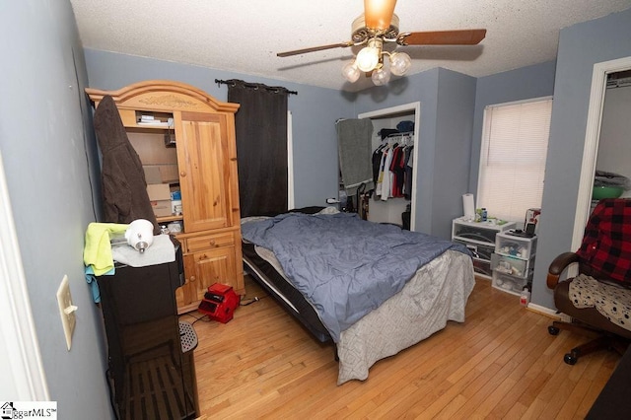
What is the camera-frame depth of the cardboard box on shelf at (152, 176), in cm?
261.5
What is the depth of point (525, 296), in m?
2.69
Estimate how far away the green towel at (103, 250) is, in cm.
114.5
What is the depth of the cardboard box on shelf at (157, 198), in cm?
247.1
